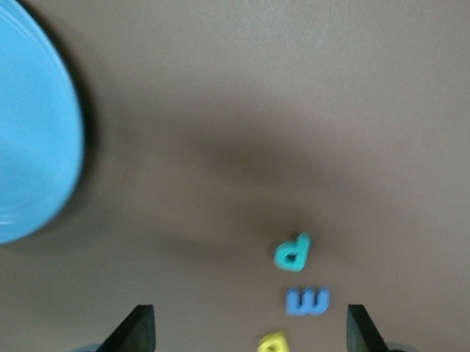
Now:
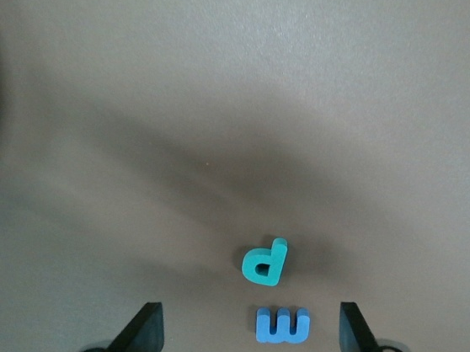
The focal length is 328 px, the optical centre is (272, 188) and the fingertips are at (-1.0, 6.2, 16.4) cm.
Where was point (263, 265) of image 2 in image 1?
[291, 255]
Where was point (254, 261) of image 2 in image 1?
[284, 253]
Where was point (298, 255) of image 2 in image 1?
[318, 245]
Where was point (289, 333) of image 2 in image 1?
[311, 307]
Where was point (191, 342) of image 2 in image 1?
[235, 316]
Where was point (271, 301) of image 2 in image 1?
[298, 282]
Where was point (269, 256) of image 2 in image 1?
[296, 248]
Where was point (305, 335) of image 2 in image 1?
[324, 308]
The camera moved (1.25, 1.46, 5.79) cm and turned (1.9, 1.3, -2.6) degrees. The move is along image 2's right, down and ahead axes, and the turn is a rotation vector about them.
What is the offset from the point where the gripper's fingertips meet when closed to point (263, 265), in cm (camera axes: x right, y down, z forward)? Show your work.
In image 1: (291, 255)
Lens distortion: small
With the camera's turn undone = (291, 255) rotated by (-1.9, -1.3, 2.6) degrees = (280, 267)
Disparity in x = 280 - 263 = 17 px
Pixels from centre = 280 - 272 = 8 px
Depth = (focal length × move right - pixels from centre × move ahead) / disparity = (328 × 1.25 - 8 × 5.79) / 17 = (410 - 46.32) / 17 = 363.68 / 17 = 21.4 cm
Right of the camera = (x - centre x) × depth / focal length = (263 - 272) × 21.4 / 328 = -0.6 cm
Down from the camera = (y - centre y) × depth / focal length = (265 - 188) × 21.4 / 328 = 5.0 cm
From the fingertips = (right, down, depth) - fingertips = (-0.6, 5.0, 21.4) - (-1.0, 6.2, 16.4) = (0.4, -1.2, 5.0) cm
If I closed now, would that point be between the fingertips? no
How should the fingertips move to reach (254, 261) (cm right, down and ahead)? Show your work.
In image 1: (284, 253)
Lens distortion: small
With the camera's turn undone = (284, 253) rotated by (-1.9, -1.3, 2.6) degrees = (273, 265)
Disparity in x = 273 - 254 = 19 px
Pixels from centre = 273 - 272 = 1 px
Depth = (focal length × move right - pixels from centre × move ahead) / disparity = (328 × 1.25 - 1 × 5.79) / 19 = (410 - 5.79) / 19 = 404.21 / 19 = 21.3 cm
Right of the camera = (x - centre x) × depth / focal length = (254 - 272) × 21.3 / 328 = -1.2 cm
Down from the camera = (y - centre y) × depth / focal length = (261 - 188) × 21.3 / 328 = 4.7 cm
From the fingertips = (right, down, depth) - fingertips = (-1.2, 4.7, 21.3) - (-1.0, 6.2, 16.4) = (-0.2, -1.5, 4.9) cm
If I closed now, would that point be between the fingertips? no
